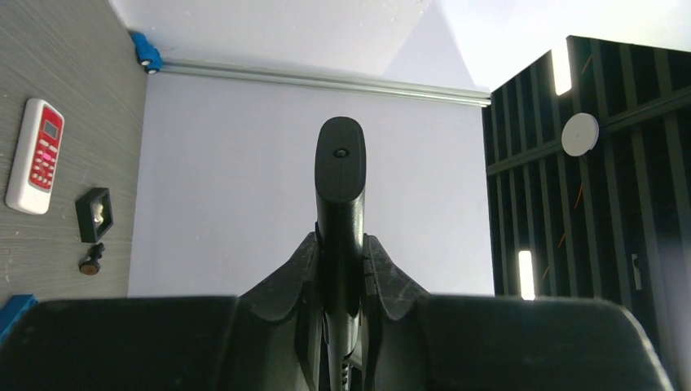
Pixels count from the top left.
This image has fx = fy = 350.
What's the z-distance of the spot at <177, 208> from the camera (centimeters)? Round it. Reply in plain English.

Measured from the camera, the spot at <177, 208> is 81 centimeters away.

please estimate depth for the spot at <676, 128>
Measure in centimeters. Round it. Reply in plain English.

Seen from the camera, the spot at <676, 128> lies at a depth of 159 centimeters.

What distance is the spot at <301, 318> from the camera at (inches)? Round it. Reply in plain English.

The spot at <301, 318> appears at a camera distance of 3 inches.

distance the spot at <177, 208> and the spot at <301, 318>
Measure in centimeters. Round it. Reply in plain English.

The estimated distance from the spot at <301, 318> to the spot at <177, 208> is 84 centimeters.

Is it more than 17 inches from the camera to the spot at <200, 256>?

yes

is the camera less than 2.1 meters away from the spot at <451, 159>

yes

